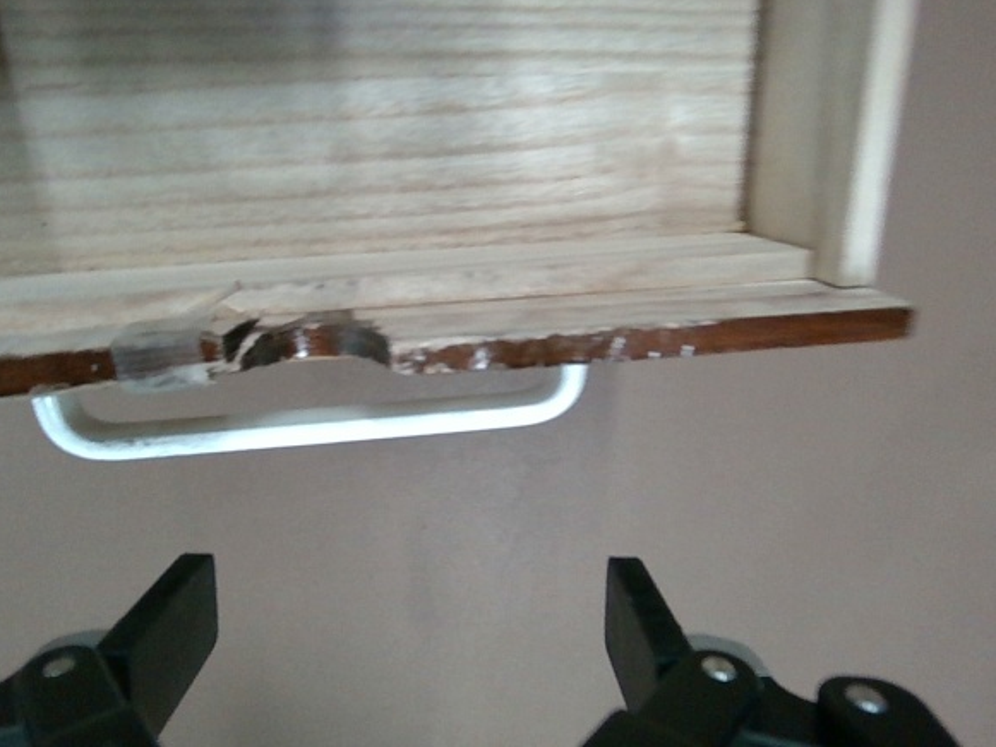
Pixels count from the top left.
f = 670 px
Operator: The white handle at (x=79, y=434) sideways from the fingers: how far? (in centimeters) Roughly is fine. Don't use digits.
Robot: left ten centimetres
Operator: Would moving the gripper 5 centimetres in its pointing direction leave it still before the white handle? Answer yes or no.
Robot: no
